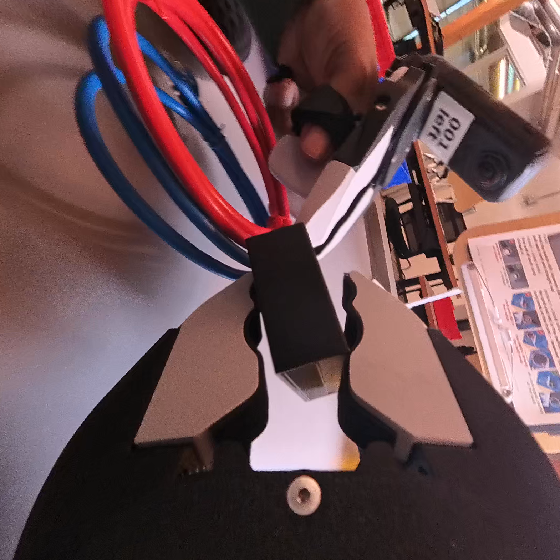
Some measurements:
1. Okay, point (400,284) versus point (460,168): which one's closer to the camera?
Closer: point (460,168)
2. More than 2m between the camera and point (450,264)?
no
3. Give me the depth of point (199,324).
Approximately 0.097m.
4. What's the camera's distance to point (83,249)?
0.135m from the camera.
5. Roughly how far is point (400,284) from point (83,249) in the actual scene?
Best guess: 2.173m.
6. hey which is further back, point (246,507) or point (479,288)
Probably point (479,288).
7. If you stretched a string from point (450,264) straight to point (460,168), how long would it be?
roughly 1.718m
